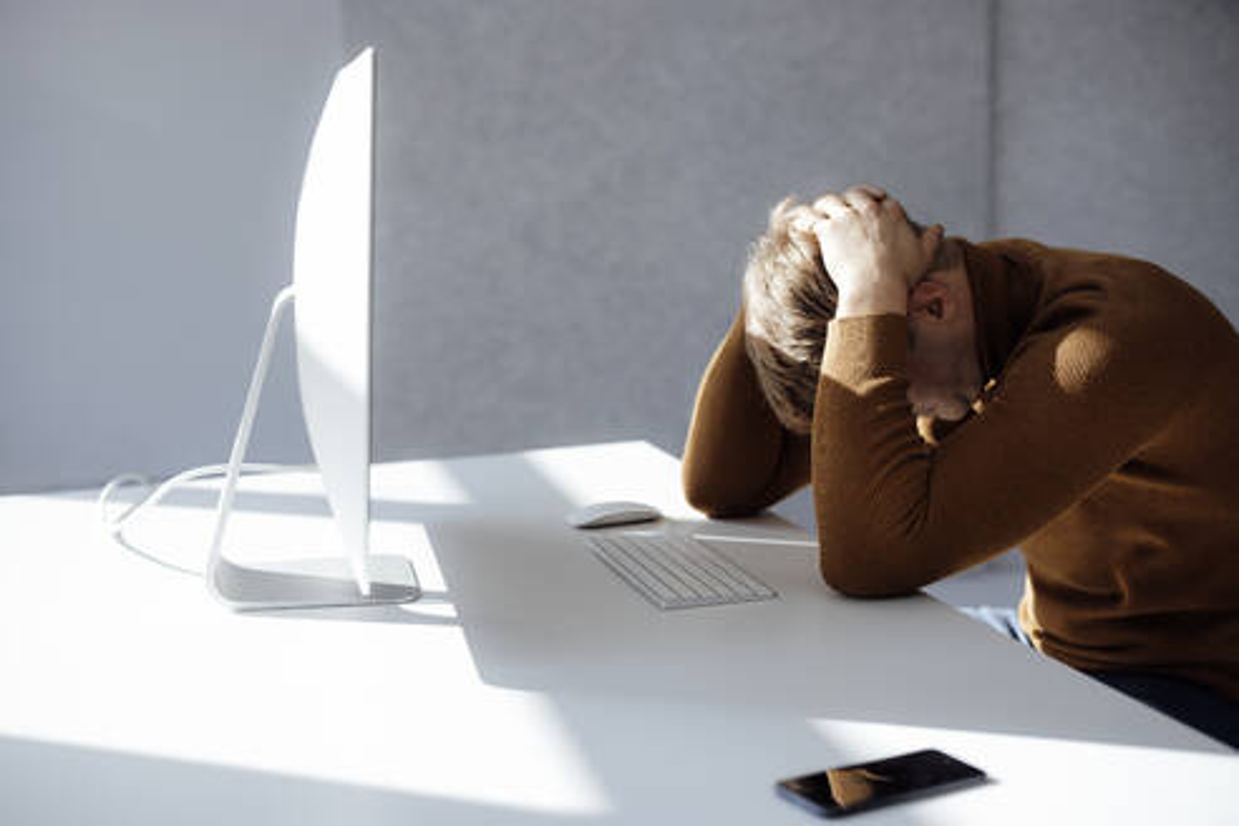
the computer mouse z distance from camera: 1.93 m
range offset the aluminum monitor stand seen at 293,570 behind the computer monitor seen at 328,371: 0.24 m
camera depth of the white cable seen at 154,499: 2.00 m
